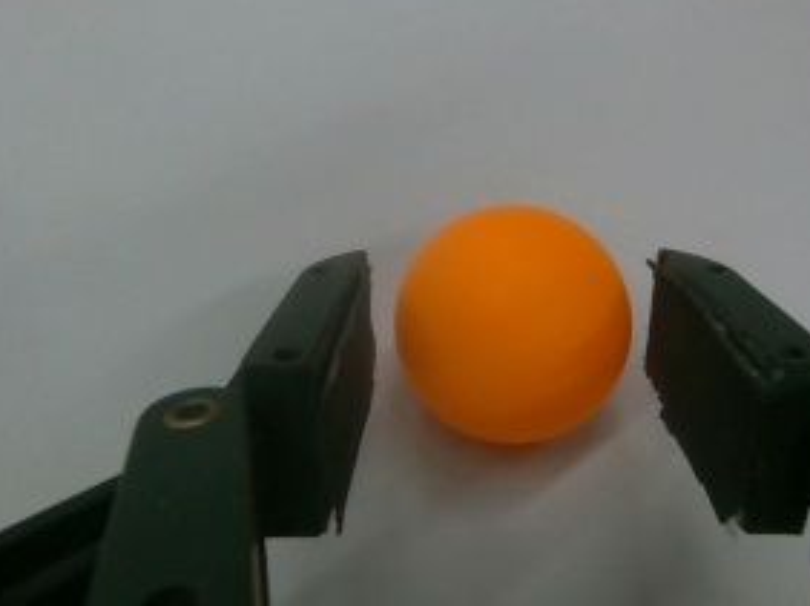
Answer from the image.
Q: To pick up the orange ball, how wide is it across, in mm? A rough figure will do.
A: 32
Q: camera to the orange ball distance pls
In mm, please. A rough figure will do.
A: 92
